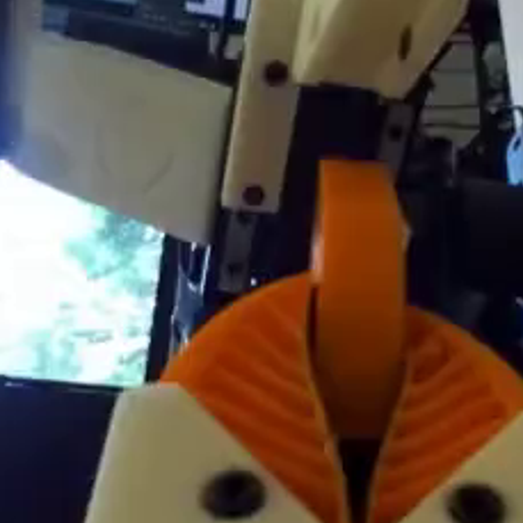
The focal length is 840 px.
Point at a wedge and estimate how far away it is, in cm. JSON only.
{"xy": [359, 284], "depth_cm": 18.2}
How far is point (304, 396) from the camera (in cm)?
17.0
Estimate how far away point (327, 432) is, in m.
0.167
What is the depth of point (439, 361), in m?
0.179
